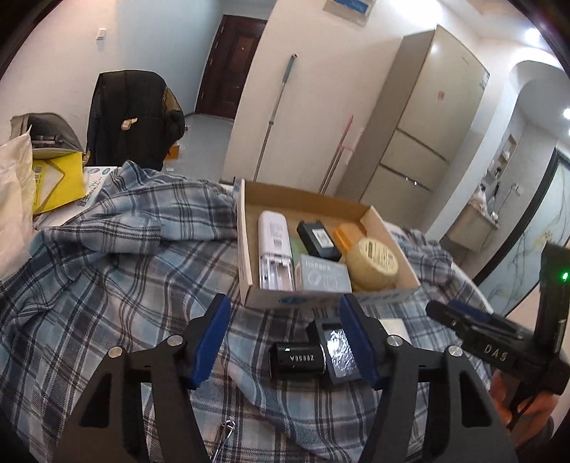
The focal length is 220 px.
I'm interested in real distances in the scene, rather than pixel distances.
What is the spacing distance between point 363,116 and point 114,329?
1762 millimetres

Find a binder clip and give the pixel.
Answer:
(224, 438)

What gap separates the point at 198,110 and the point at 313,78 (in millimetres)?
3193

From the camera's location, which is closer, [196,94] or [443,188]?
[443,188]

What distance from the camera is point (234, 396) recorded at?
0.451 feet

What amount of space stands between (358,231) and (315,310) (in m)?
0.17

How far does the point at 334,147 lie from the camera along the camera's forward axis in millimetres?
1544

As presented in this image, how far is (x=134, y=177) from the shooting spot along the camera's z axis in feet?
0.88

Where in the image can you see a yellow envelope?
(57, 182)

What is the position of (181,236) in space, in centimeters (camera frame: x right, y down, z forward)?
(-11.7, -0.4, 23.0)

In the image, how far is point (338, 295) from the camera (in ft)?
0.71

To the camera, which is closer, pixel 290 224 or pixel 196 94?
pixel 290 224

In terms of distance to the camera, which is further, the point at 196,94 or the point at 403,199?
the point at 196,94

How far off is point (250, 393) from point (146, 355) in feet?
0.34

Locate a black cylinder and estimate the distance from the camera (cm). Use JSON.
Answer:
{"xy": [298, 360], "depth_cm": 15.2}

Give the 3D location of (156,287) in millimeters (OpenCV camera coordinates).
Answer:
(-121, 45, 178)

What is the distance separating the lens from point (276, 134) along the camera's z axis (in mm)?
1482

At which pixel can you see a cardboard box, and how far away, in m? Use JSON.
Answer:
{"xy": [246, 249], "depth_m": 0.206}

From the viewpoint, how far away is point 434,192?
48.94 inches

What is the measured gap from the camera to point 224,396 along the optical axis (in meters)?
0.13

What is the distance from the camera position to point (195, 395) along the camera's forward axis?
0.407 ft
